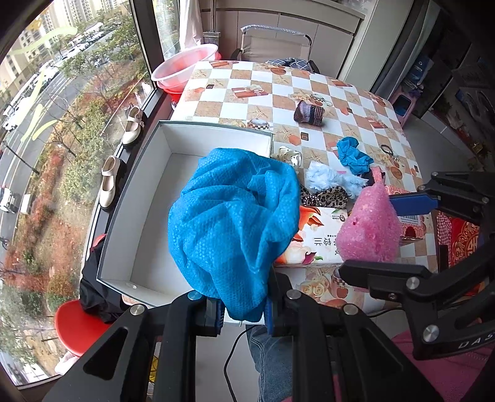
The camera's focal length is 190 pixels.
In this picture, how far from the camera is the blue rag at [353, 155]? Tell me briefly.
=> About 15 in.
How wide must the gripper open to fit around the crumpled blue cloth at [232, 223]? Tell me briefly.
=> Just about 2 in.
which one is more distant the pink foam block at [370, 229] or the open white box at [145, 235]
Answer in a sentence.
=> That would be the open white box.
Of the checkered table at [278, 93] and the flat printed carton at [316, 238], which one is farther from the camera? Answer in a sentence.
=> The checkered table is the farther one.
